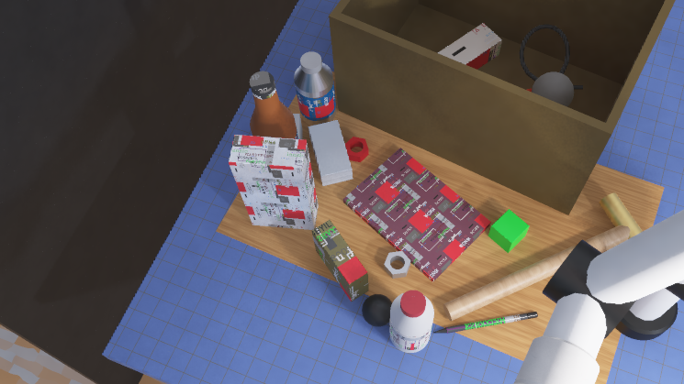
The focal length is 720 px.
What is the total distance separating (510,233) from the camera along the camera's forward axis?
97.7cm

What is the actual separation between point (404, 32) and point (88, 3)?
49.1 centimetres

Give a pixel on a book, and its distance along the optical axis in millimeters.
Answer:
(417,213), 1026 millimeters

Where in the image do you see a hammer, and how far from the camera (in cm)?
(547,264), 96.6 cm

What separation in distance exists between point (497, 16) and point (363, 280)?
1.616 ft

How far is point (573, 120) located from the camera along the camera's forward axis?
845 mm

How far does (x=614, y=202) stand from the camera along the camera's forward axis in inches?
39.43

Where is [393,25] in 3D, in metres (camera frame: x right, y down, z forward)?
(0.082, -0.266, 1.147)

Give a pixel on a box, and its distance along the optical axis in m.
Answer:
(341, 260), 0.934 m

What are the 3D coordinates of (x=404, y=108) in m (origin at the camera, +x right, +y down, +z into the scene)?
(0.088, -0.118, 1.020)

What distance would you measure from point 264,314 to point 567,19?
0.616 meters

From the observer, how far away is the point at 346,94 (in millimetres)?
1073

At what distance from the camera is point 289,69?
3.833ft

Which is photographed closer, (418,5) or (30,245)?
(30,245)

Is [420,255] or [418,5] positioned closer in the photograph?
[420,255]

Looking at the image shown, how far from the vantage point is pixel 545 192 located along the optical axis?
1005mm

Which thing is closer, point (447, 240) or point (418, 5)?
point (447, 240)

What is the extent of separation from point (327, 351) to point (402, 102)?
1.171 ft

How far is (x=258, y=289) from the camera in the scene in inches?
39.32

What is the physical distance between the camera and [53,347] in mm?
1191

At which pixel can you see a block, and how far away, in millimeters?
(508, 231), 979 millimeters
